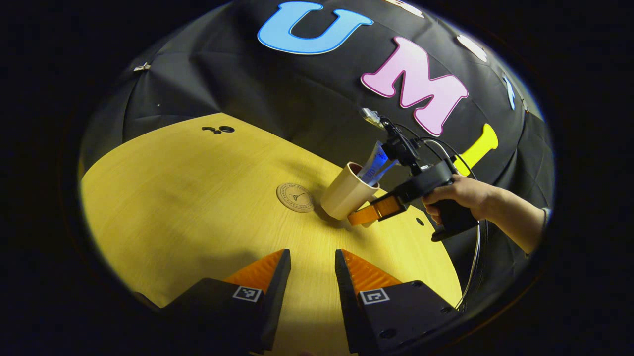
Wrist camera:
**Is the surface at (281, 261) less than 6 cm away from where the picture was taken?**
No.

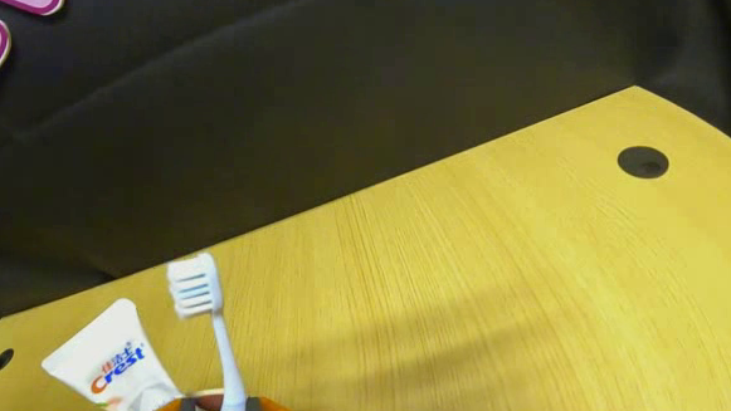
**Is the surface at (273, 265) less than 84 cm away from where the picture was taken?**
Yes.

